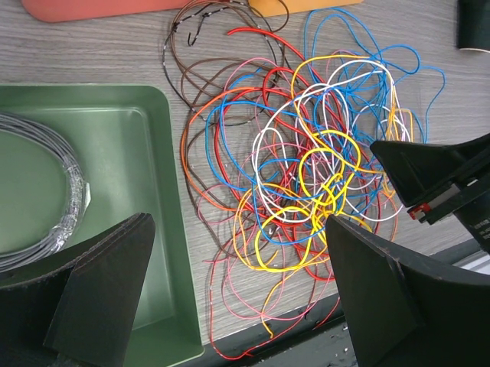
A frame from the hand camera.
The lateral correction needed for the green tray located at (164, 168) is to the left.
From the fingertips, the distance to the grey coil located at (73, 187) comes to 14.5 centimetres.
Measured along the approach axis, the fingertips are short of the green tray located at (164, 168) by 8.0 centimetres.
